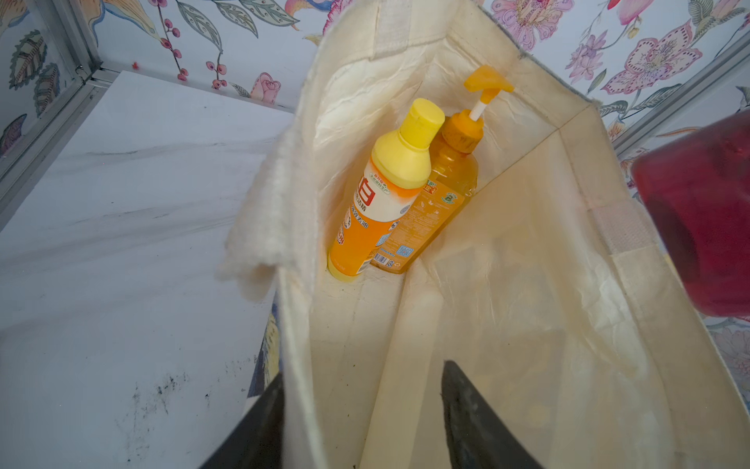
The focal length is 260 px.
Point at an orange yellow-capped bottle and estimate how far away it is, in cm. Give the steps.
Location: (397, 171)
Opposite edges: (360, 179), (412, 202)
Span in pixels = sqrt((412 - 360)^2 + (202 - 179)^2) = 57 px
Actual span ≈ 5.0 cm
Depth = focal length * actual span / span in pixels = 260 * 5.0 / 57 = 22.8 cm
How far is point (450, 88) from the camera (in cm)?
24.3
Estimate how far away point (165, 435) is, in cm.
22.7
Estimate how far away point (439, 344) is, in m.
0.302
